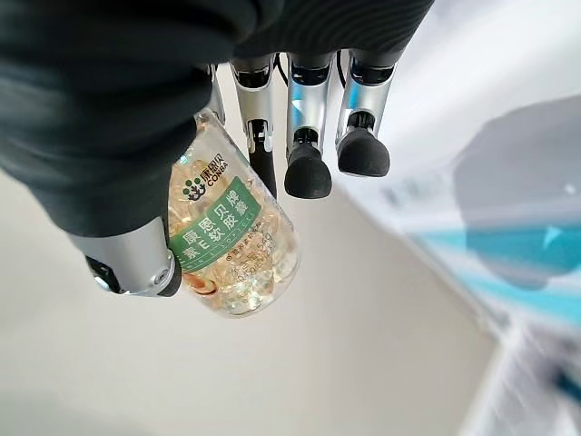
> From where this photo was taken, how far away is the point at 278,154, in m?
Approximately 0.597 m.
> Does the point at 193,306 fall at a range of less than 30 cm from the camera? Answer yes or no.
No.
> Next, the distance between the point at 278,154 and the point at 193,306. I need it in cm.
Approximately 34.7 cm.
